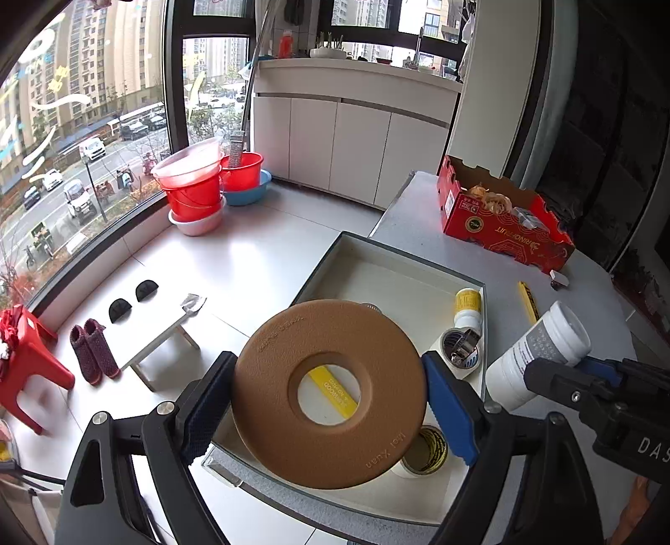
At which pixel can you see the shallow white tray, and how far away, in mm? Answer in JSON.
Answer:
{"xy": [402, 268], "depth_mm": 331}

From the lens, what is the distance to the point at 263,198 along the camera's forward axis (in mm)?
1480

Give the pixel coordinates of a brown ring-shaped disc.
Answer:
(293,436)

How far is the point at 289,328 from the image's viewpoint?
0.11 m

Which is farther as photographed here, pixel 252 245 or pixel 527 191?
pixel 252 245

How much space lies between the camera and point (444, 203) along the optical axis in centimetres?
46.4

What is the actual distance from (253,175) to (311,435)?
147.5 centimetres

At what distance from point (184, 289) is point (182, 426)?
1063 millimetres

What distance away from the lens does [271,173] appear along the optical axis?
1560 millimetres

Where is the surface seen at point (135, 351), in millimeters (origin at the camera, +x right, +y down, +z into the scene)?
(-544, 184, 558)

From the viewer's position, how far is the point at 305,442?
0.08m

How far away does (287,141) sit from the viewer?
4.405 ft

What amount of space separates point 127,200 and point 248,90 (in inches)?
35.56

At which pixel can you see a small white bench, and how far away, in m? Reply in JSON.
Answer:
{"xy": [155, 340], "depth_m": 0.602}

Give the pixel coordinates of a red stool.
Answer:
(25, 356)

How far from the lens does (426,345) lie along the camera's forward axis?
10.36 inches

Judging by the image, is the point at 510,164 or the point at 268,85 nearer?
the point at 510,164

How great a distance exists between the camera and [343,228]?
1.32 m

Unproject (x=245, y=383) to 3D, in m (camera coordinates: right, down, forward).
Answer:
(-0.034, 0.039, 0.095)

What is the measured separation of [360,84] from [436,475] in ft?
4.51

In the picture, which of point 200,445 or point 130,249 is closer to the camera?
point 200,445
